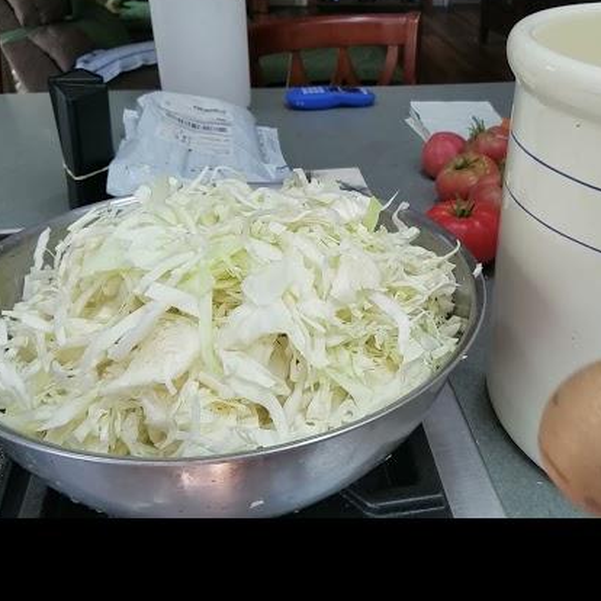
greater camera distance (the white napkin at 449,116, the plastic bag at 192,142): the white napkin
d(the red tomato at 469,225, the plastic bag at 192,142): 38.5 centimeters
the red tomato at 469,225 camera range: 128.1 centimeters
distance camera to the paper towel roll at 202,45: 161.9 centimeters
